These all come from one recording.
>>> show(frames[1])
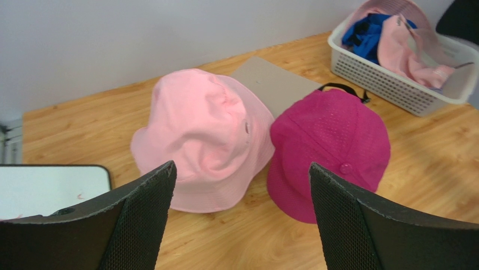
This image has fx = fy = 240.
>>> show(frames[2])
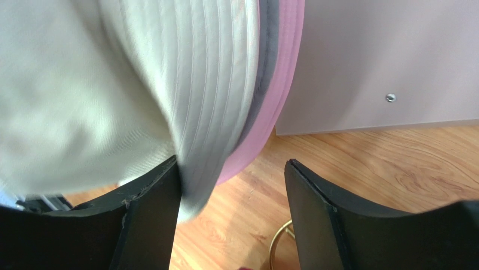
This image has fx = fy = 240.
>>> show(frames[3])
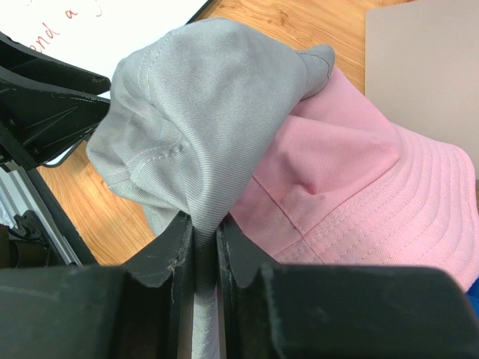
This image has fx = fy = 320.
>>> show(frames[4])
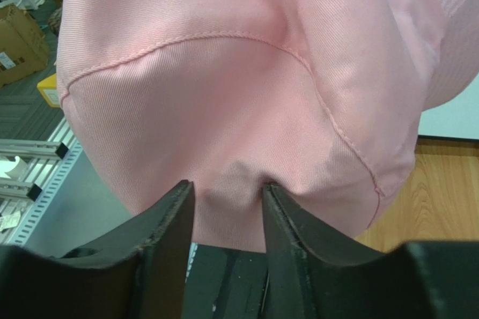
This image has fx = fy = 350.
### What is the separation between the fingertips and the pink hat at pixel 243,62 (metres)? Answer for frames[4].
0.054 m.

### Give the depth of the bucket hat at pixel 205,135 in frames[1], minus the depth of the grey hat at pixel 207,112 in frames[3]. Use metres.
0.176 m.

